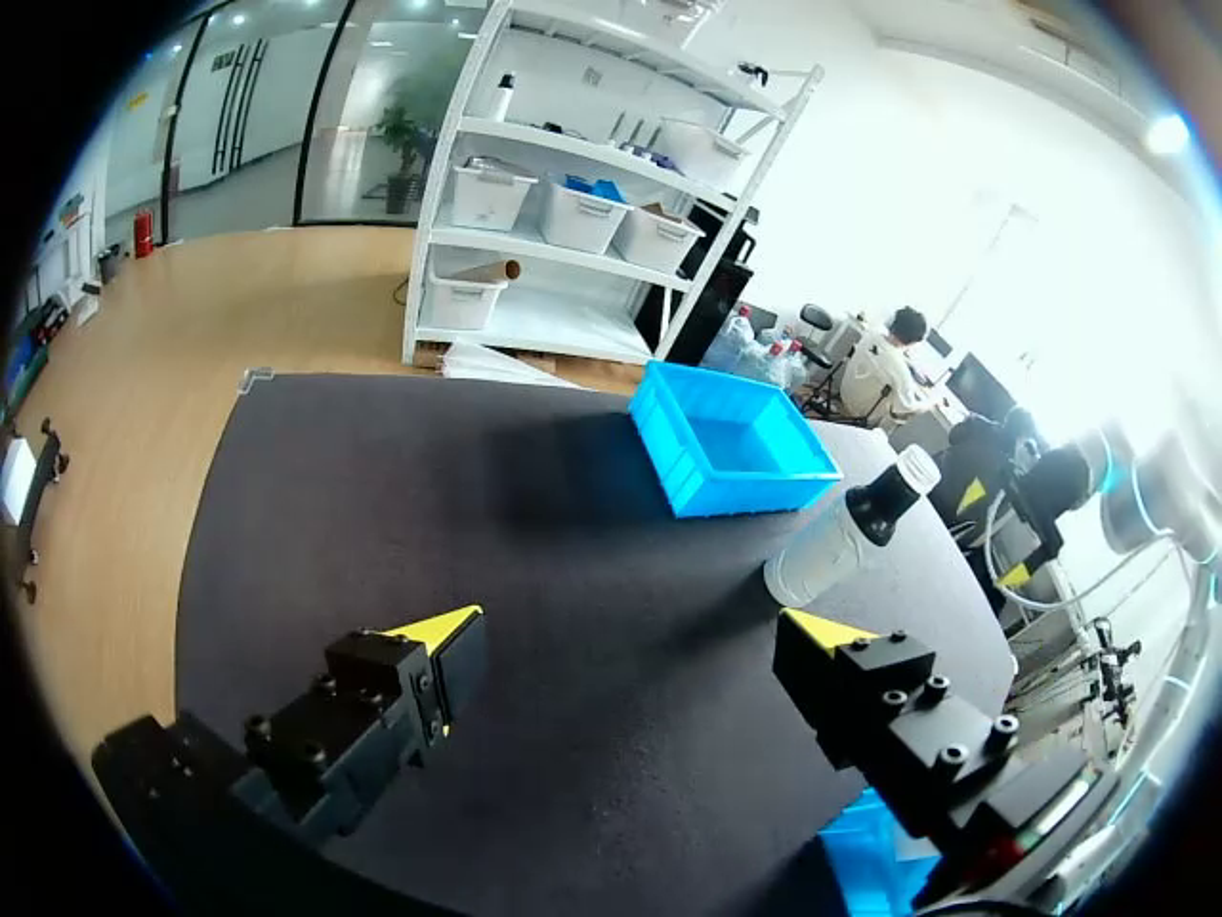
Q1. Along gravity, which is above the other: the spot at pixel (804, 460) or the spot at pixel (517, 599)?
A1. The spot at pixel (804, 460)

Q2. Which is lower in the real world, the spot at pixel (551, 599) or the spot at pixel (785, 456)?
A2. The spot at pixel (551, 599)

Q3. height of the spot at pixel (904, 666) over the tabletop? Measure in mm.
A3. 237 mm

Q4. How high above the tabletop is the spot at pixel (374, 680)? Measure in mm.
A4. 192 mm

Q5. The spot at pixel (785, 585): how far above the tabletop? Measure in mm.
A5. 19 mm

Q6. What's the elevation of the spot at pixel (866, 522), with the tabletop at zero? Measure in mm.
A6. 128 mm

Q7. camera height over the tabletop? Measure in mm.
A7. 280 mm

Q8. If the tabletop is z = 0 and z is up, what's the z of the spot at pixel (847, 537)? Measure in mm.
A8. 108 mm

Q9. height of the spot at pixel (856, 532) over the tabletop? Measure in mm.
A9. 117 mm

